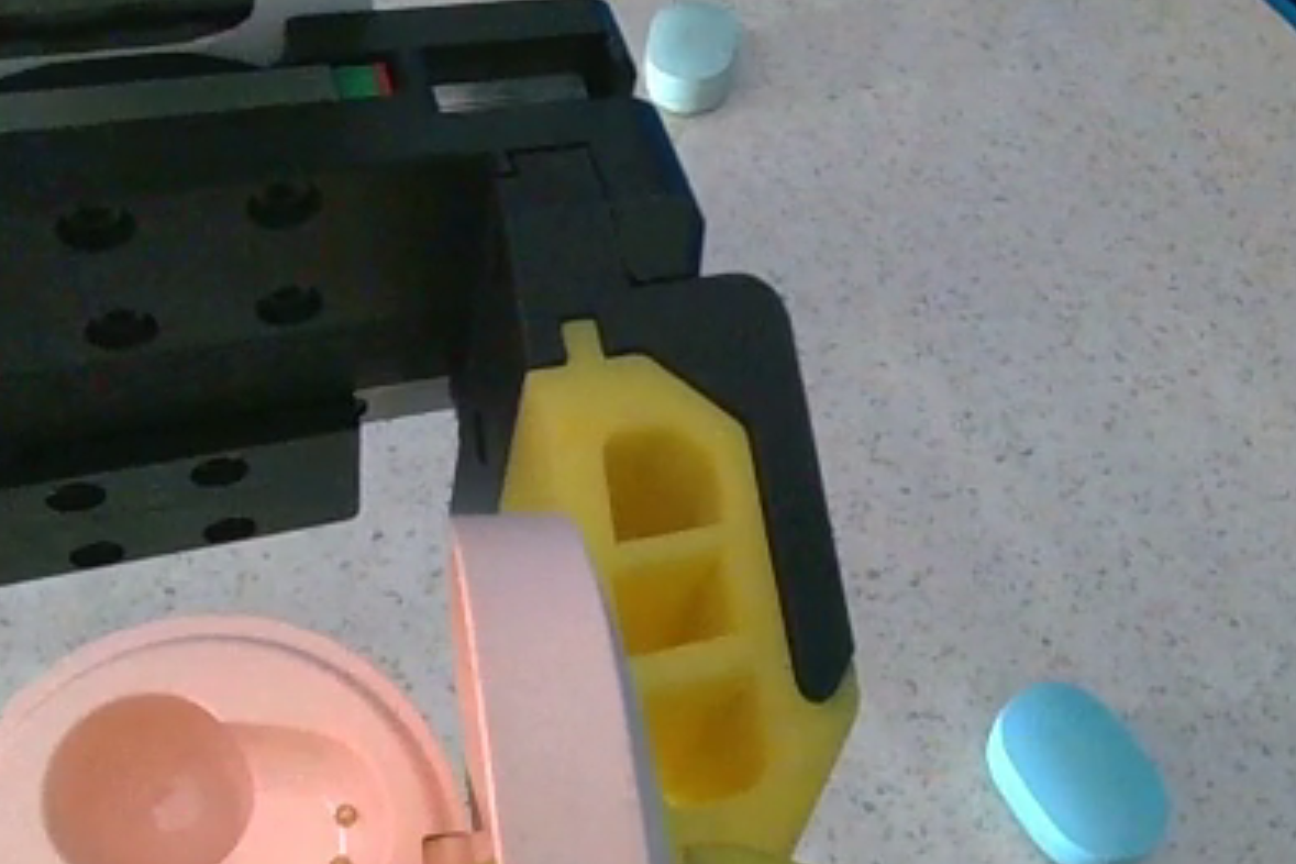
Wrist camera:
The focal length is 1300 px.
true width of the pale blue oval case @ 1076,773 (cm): 4
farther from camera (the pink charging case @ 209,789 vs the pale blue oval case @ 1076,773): pale blue oval case
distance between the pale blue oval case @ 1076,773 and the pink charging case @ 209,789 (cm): 35
